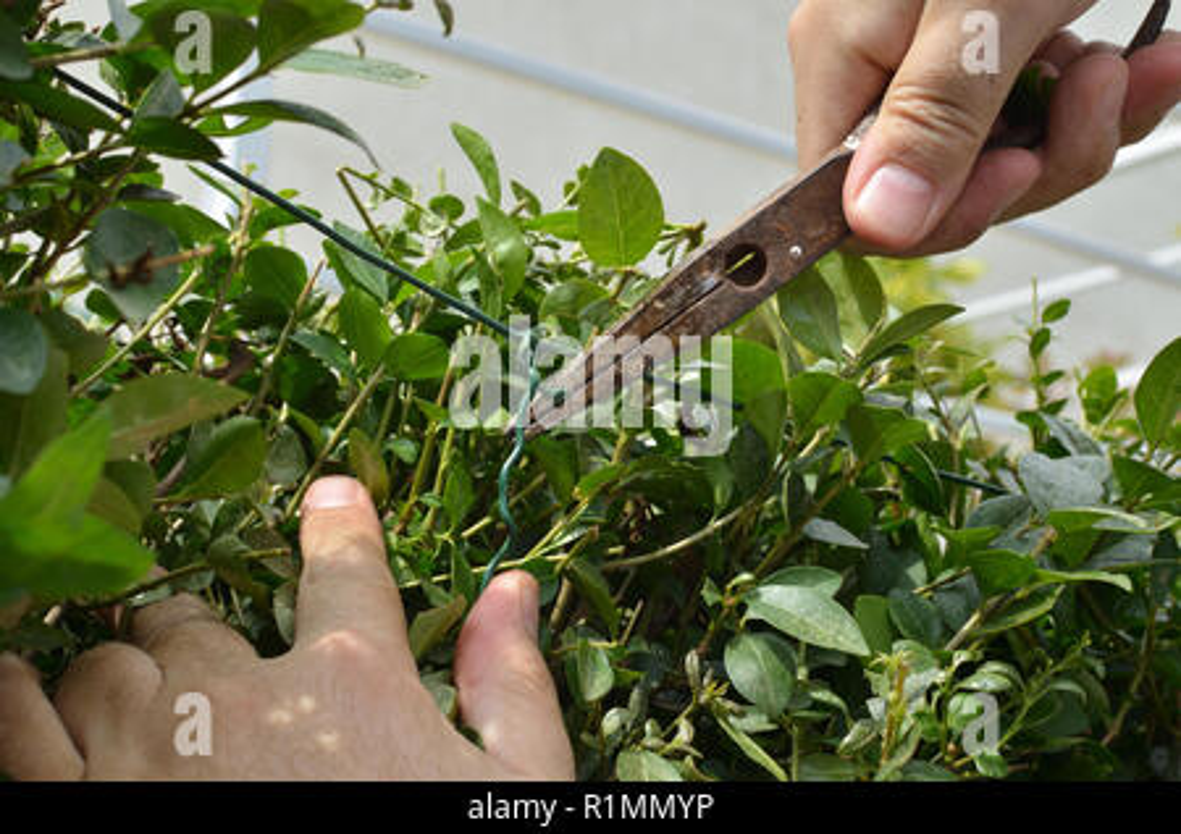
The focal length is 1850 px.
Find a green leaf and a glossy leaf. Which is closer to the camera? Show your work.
Green leaf: pixel (297, 116), depth: about 37.4 cm
Glossy leaf: pixel (164, 407), depth: about 33.8 cm
Depths: 33.8 < 37.4
Closer: glossy leaf
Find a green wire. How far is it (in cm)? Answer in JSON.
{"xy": [507, 473], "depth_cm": 41.7}
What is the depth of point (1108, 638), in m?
0.51
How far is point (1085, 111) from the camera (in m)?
0.53
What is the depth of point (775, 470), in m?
0.44
